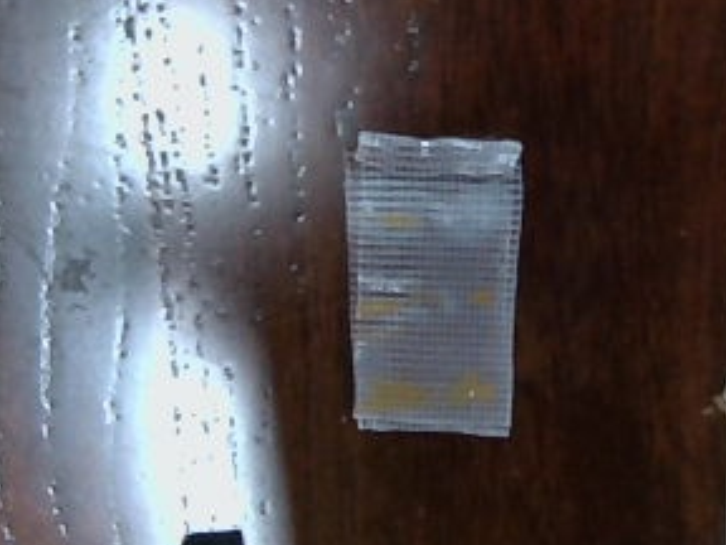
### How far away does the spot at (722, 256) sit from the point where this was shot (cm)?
About 22.2 cm

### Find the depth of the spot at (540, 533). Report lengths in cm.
About 24.7 cm

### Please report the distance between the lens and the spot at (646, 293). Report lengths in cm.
About 22.7 cm

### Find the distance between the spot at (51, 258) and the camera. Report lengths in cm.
About 23.9 cm

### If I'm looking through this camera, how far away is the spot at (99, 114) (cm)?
About 22.8 cm

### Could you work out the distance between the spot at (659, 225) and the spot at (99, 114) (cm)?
About 10.8 cm

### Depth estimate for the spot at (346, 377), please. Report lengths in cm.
About 24.0 cm

